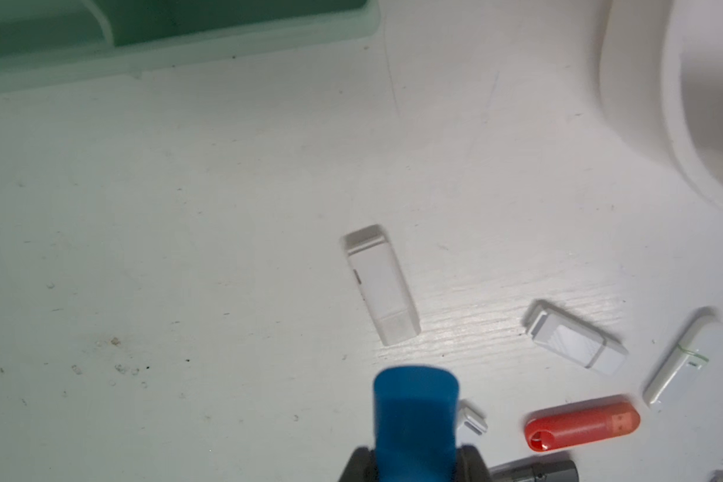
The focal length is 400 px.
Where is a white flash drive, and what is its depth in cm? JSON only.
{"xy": [372, 258], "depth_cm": 18.6}
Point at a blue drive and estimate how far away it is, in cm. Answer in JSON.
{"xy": [414, 390], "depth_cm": 8.2}
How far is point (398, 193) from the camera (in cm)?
18.2
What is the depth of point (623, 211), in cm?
18.9
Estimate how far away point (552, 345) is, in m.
0.202
